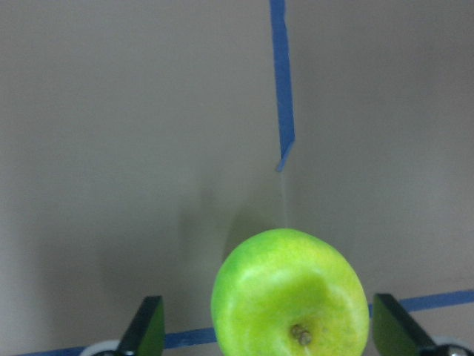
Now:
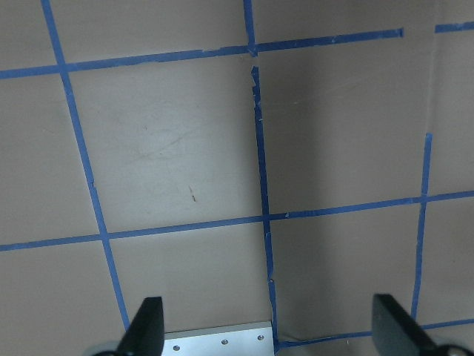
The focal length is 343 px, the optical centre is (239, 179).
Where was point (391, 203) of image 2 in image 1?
out of view
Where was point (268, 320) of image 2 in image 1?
out of view
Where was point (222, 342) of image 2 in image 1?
out of view
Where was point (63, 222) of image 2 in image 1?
out of view
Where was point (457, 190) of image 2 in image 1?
out of view
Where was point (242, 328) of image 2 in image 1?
out of view
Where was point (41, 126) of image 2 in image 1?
out of view
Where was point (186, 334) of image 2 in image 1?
out of view
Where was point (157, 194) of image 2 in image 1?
out of view
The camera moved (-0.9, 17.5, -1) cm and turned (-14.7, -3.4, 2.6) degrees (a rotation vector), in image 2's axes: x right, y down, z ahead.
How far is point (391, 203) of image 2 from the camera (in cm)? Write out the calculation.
Match in image 1: out of view, so can't triangulate
Estimated depth ≈ 51.6 cm
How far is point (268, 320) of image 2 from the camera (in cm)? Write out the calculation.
Match in image 1: out of view, so can't triangulate
Estimated depth ≈ 57.6 cm
